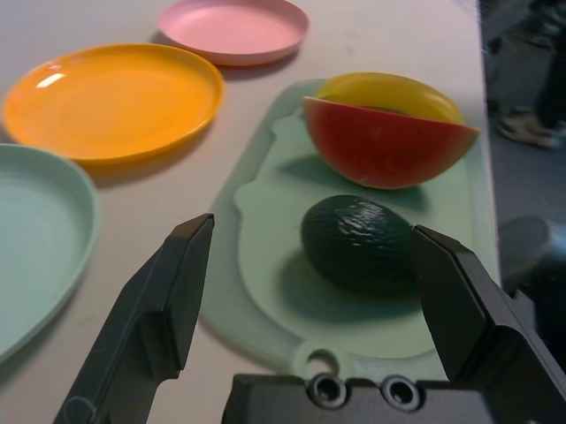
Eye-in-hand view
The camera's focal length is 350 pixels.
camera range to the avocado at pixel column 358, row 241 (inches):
6.9
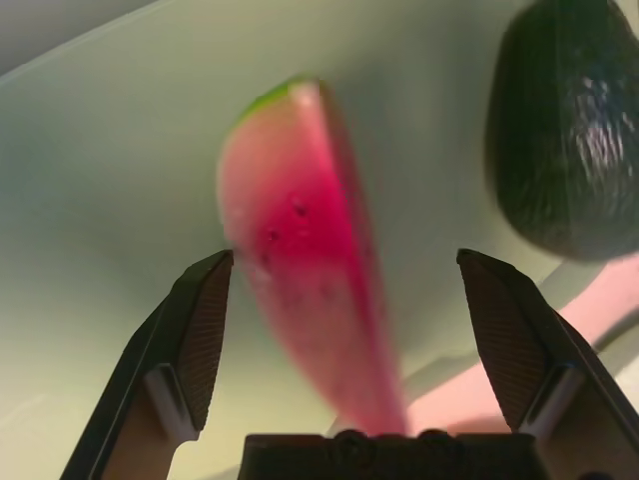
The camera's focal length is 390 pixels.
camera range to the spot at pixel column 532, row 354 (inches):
3.3
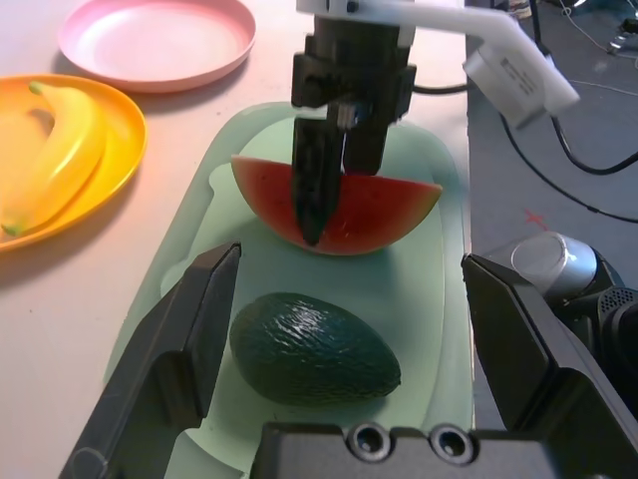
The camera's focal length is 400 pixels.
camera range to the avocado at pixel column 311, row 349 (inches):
6.4
